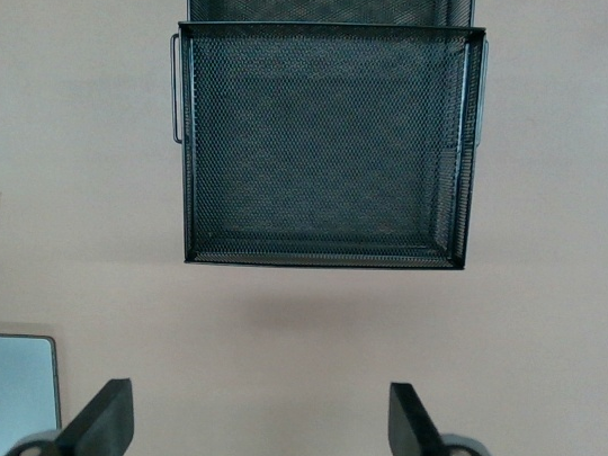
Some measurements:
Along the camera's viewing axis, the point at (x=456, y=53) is 39 centimeters out.
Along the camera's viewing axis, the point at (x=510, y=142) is 52 centimeters out.
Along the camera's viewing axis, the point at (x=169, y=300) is 54 centimeters out.
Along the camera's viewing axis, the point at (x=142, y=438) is 58 centimeters out.
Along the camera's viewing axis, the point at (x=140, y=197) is 52 centimeters out.
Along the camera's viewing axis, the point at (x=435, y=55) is 39 centimeters out.
